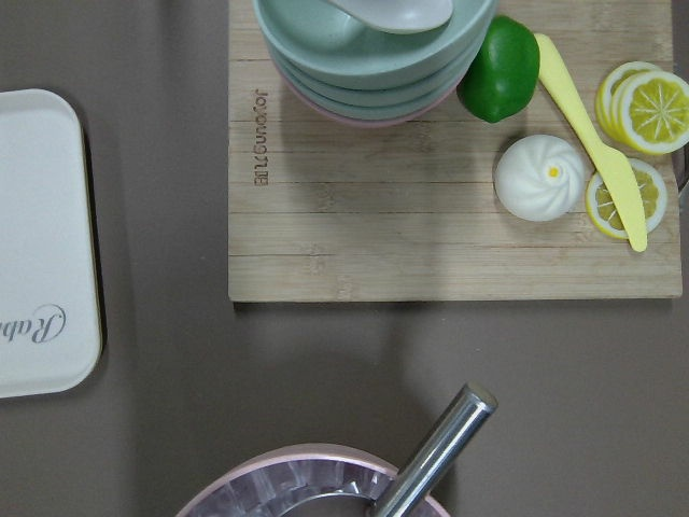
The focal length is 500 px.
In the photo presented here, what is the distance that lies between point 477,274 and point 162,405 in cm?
25.3

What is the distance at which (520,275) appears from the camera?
362 millimetres

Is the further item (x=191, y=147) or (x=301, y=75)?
(x=191, y=147)

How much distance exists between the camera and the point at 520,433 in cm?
37.4

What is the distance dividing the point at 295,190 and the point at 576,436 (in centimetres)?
28.0

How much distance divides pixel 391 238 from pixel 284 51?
0.506 ft

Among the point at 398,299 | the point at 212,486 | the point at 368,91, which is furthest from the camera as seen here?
the point at 398,299

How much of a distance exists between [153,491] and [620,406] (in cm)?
35.6

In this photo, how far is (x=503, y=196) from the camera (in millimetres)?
348

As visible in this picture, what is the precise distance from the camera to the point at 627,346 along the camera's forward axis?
376 millimetres

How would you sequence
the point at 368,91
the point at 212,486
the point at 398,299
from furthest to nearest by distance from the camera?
1. the point at 398,299
2. the point at 212,486
3. the point at 368,91

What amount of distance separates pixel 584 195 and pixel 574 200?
33 millimetres

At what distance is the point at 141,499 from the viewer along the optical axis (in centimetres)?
36.9

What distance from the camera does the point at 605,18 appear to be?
0.368 metres

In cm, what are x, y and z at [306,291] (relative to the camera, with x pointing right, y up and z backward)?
(-2.9, -2.5, -36.0)

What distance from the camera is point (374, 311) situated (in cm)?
37.6

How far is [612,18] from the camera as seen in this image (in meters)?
0.369

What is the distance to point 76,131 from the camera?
37.5cm

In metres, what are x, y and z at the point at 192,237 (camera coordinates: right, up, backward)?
(-0.116, 0.015, -0.376)

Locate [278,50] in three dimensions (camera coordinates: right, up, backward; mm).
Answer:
(-35, 108, -261)

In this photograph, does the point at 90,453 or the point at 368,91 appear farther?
the point at 90,453

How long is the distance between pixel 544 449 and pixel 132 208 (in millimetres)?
359

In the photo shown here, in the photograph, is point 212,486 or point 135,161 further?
point 135,161
